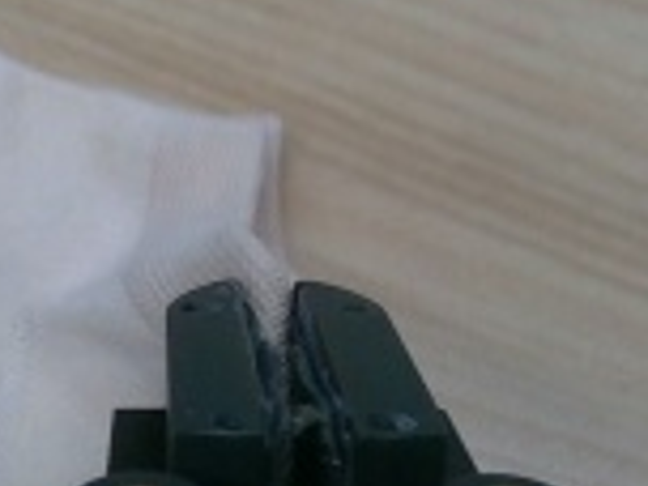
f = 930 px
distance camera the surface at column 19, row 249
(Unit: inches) roughly 5.5 inches
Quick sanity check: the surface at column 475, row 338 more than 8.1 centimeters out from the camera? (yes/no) yes
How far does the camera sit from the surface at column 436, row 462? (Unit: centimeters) roughly 7.6 centimeters
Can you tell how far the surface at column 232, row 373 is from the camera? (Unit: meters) roughly 0.085 meters
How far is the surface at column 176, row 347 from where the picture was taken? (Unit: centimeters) roughly 8.9 centimeters
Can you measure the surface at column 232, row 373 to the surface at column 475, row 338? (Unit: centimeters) roughly 6.2 centimeters
